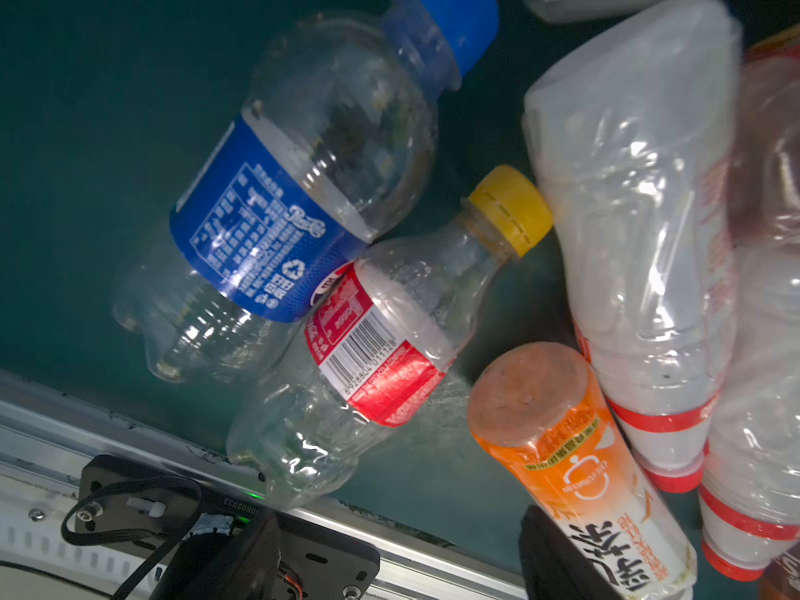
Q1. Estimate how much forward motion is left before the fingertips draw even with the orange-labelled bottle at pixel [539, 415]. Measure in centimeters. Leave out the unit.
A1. 4.4

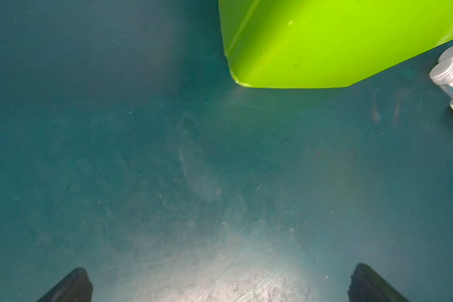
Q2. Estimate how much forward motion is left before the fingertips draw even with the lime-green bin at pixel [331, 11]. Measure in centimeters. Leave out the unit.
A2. 15.9

